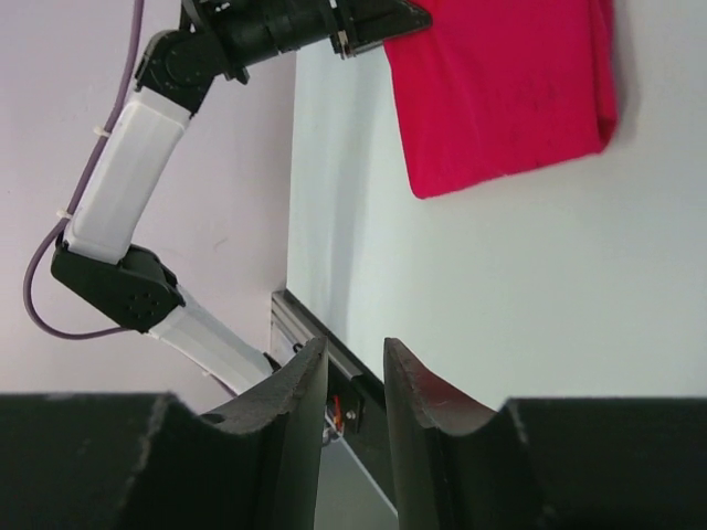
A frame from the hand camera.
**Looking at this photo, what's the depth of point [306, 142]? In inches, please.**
about 28.9 inches

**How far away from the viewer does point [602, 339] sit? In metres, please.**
about 0.332 metres

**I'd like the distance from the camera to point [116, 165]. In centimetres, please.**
about 40.8 centimetres

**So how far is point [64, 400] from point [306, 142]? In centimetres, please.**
about 74.2 centimetres

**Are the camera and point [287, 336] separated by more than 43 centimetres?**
yes

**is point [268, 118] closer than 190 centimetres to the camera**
yes

